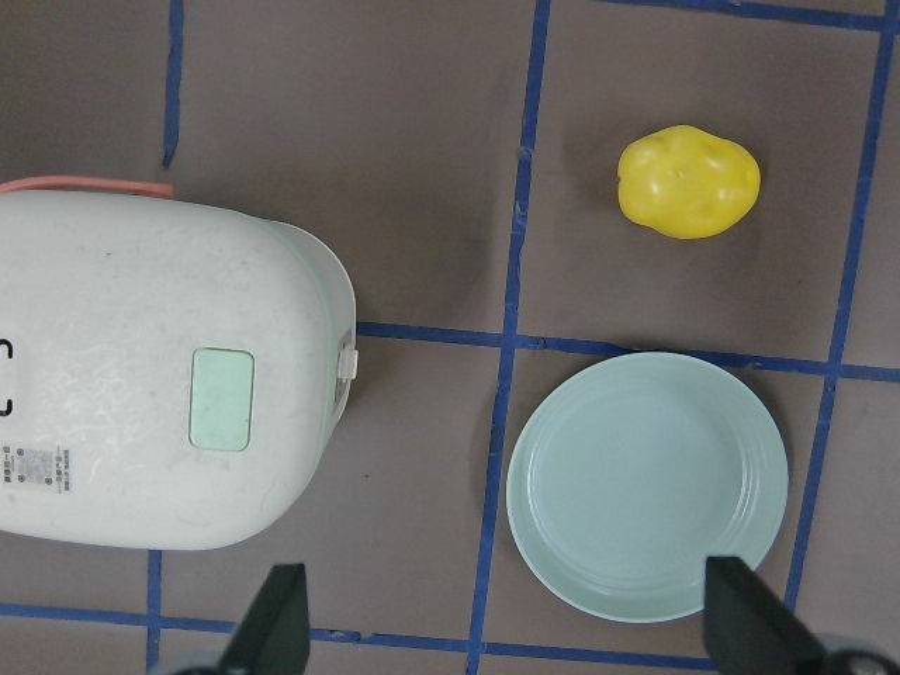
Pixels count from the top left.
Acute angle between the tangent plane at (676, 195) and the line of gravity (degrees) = 73°
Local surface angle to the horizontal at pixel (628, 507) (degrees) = 1°
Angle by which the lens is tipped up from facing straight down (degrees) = 8°
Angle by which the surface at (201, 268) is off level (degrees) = 9°
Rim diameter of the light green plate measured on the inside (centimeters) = 18.5 centimeters
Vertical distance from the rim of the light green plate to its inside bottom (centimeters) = 1.3 centimeters
